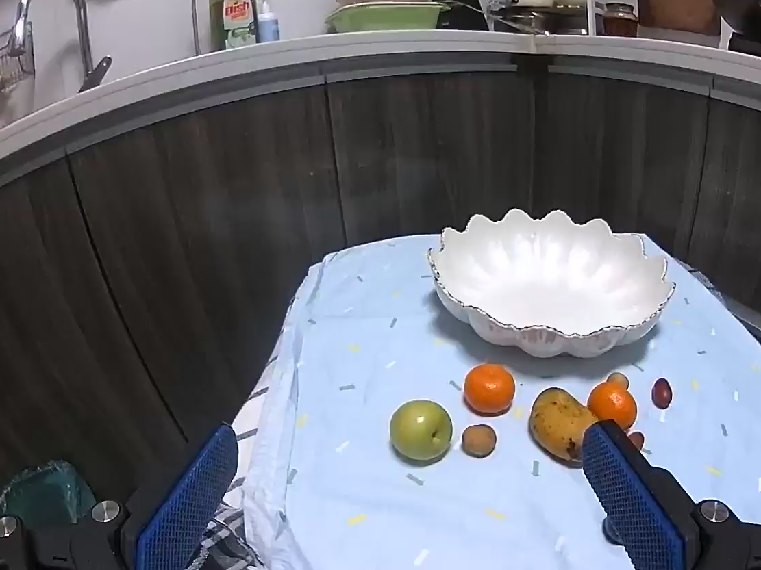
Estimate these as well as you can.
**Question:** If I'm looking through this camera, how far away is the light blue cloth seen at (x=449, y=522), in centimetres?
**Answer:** It's roughly 26.8 centimetres from the lens.

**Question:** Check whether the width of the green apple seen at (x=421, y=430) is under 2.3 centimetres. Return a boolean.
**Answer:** False

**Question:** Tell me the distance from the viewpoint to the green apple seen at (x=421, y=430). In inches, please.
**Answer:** 11.9 inches from the camera.

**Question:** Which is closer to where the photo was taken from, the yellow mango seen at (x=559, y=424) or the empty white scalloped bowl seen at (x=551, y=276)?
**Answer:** The yellow mango.

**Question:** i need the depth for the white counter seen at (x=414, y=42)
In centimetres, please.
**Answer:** The white counter seen at (x=414, y=42) sits about 57.9 centimetres away.

